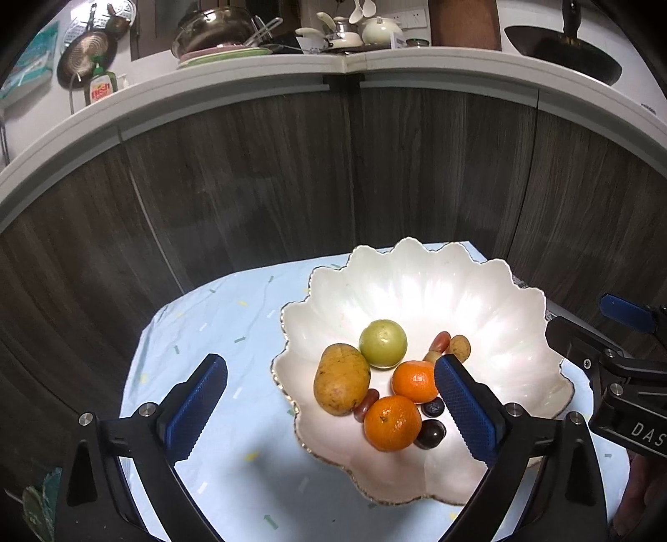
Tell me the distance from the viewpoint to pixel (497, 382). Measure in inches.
8.3
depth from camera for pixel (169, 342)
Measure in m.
0.290
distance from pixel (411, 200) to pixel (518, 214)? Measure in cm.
22.3
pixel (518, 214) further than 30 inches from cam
no
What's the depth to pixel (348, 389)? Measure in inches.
7.7
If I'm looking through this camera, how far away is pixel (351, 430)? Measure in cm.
19.5
